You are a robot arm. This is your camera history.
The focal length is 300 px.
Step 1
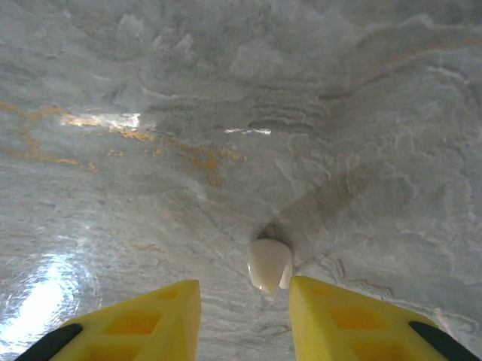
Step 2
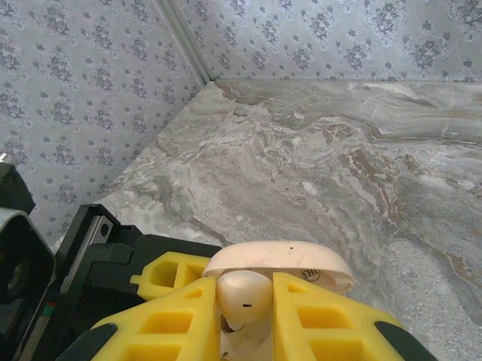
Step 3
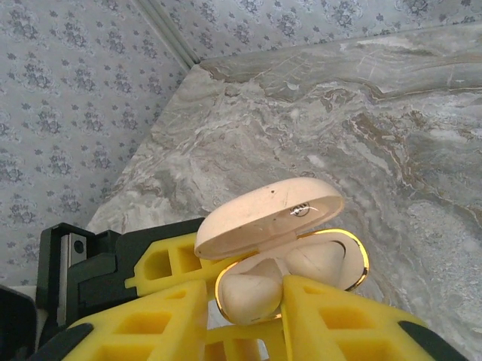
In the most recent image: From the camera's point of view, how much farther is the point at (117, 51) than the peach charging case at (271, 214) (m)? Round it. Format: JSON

{"result_m": 0.57}

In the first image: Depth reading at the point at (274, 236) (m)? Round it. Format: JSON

{"result_m": 0.11}

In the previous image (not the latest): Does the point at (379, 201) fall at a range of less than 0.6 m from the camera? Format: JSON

{"result": true}

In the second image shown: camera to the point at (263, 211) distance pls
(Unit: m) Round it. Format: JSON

{"result_m": 0.44}

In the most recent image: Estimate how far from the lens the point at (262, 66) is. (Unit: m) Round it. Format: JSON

{"result_m": 0.61}

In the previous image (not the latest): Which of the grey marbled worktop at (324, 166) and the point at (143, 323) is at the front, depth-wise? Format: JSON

{"result": "point at (143, 323)"}

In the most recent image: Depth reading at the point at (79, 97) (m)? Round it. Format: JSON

{"result_m": 0.62}

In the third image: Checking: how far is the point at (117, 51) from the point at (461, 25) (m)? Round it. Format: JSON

{"result_m": 0.65}

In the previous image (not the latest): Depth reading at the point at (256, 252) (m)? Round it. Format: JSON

{"result_m": 0.10}

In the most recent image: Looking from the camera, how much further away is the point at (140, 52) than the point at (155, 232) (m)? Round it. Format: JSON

{"result_m": 0.59}

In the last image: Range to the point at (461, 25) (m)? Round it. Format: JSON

{"result_m": 0.42}

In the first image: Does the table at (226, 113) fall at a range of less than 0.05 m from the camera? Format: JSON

{"result": false}

